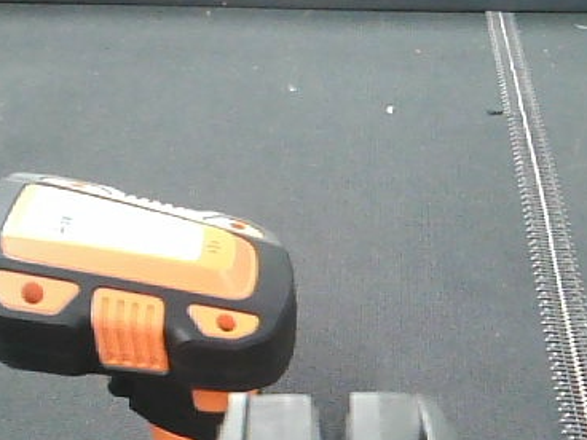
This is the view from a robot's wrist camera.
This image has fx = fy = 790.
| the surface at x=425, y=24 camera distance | 81.1 cm. |
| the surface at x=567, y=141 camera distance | 62.1 cm. |
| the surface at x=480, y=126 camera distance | 64.6 cm. |
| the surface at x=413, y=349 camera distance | 45.1 cm. |
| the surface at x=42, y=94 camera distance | 72.0 cm. |
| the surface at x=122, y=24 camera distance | 83.9 cm. |
